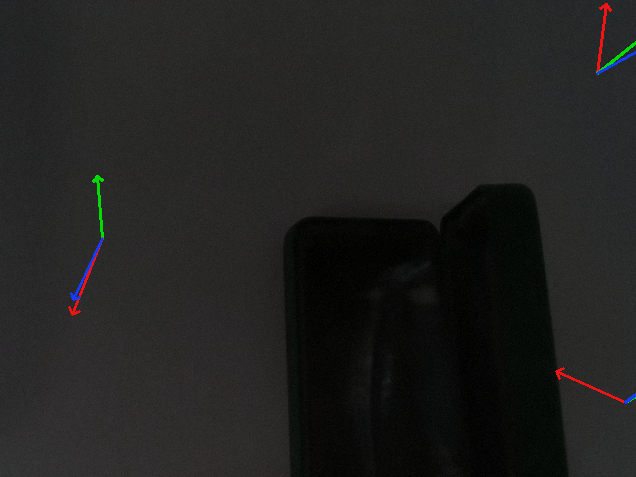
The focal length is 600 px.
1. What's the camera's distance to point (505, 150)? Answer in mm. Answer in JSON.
{"result_mm": 295}
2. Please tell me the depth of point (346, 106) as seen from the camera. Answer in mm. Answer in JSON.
{"result_mm": 271}
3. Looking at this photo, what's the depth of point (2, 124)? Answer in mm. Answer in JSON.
{"result_mm": 225}
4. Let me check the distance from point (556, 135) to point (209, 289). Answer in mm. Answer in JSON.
{"result_mm": 191}
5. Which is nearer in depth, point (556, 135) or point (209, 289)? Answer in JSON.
{"result": "point (209, 289)"}
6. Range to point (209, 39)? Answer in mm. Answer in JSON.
{"result_mm": 257}
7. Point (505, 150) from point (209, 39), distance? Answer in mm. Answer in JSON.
{"result_mm": 148}
